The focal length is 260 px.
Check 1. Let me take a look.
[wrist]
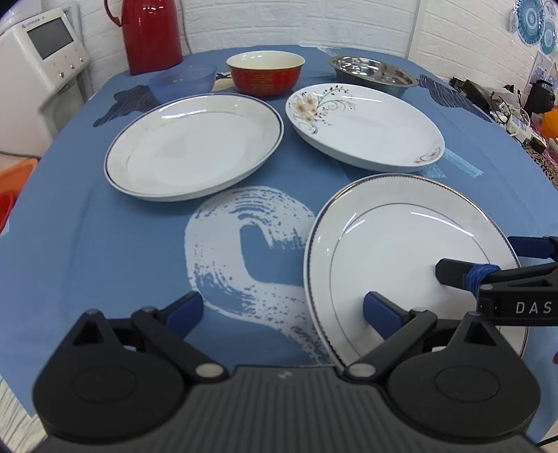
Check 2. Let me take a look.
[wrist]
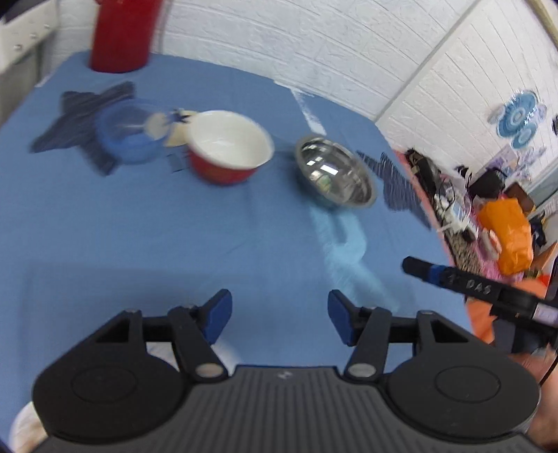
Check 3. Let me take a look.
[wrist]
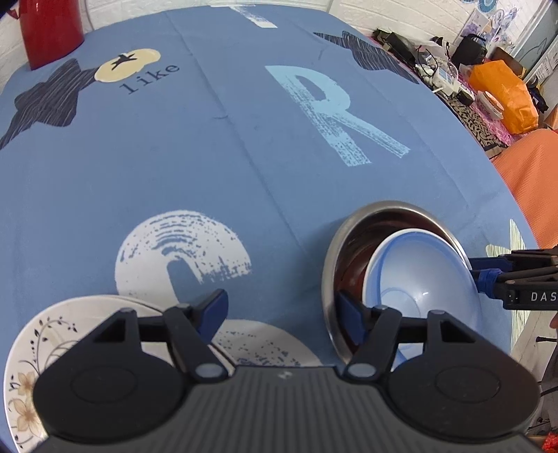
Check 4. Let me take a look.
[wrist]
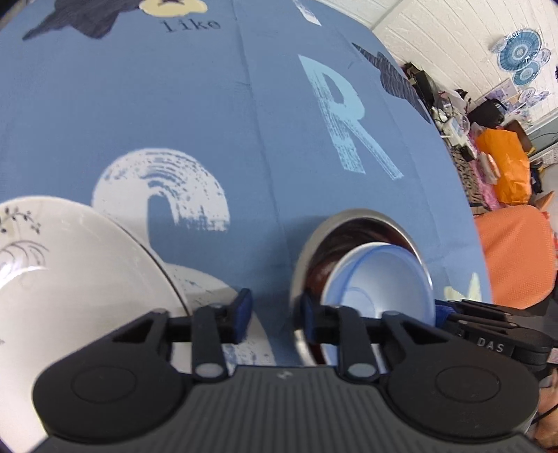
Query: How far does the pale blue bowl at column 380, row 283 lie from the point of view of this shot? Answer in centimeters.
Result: 18.3
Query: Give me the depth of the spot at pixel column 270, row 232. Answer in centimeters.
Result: 20.4
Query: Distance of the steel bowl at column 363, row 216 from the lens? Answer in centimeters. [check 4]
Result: 18.1
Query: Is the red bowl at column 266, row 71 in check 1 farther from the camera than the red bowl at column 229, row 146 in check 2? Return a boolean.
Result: false
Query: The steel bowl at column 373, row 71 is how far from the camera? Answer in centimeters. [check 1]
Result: 36.9
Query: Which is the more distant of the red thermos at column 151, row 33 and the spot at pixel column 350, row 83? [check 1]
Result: red thermos at column 151, row 33
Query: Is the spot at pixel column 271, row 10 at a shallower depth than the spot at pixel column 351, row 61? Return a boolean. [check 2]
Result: true
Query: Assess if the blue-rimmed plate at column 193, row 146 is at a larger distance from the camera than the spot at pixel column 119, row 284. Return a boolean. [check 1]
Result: true
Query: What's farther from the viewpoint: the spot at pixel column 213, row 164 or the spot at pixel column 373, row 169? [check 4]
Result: spot at pixel column 373, row 169
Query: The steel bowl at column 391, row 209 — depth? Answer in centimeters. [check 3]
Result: 18.2
